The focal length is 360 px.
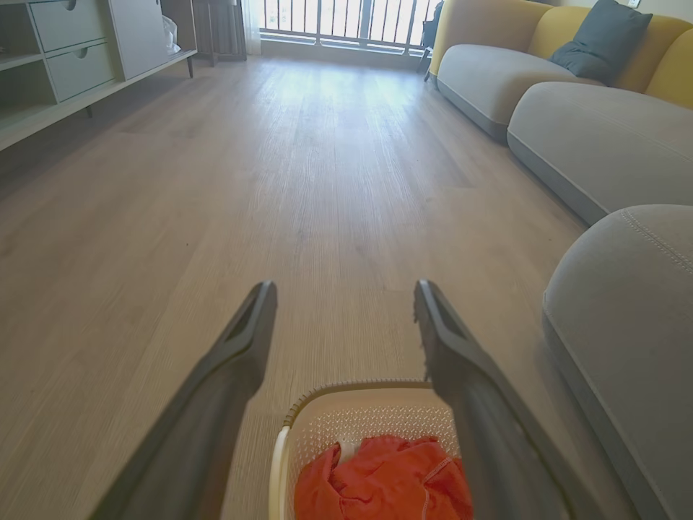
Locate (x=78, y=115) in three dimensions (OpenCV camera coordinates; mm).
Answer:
(-1211, -654, 1565)

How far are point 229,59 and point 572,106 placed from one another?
2.52 m

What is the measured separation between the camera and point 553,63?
5.580 ft

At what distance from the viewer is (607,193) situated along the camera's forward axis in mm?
1010

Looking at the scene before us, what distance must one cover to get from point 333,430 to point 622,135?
1121 millimetres

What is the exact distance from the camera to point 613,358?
18.99 inches

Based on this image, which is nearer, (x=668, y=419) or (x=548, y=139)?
(x=668, y=419)

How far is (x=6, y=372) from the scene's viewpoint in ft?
1.96

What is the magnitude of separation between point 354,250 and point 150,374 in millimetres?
533

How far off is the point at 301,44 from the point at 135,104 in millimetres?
1764

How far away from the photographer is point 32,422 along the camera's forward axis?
0.54 meters

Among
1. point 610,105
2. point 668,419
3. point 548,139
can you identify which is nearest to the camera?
point 668,419

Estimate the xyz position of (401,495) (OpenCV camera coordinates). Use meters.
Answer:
(0.069, 0.294, 0.442)

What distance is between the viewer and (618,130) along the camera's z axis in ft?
3.24

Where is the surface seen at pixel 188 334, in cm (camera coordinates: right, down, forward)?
(-30.6, 14.3, 69.2)

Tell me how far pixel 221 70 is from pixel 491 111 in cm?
187.2

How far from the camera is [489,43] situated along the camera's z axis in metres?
2.27

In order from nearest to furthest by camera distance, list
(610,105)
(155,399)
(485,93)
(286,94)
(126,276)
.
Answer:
(155,399) < (126,276) < (610,105) < (485,93) < (286,94)

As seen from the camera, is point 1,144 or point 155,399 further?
point 1,144

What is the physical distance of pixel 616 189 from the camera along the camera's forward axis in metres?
0.98

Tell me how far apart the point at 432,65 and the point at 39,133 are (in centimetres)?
237.6

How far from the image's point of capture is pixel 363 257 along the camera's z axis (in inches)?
36.20
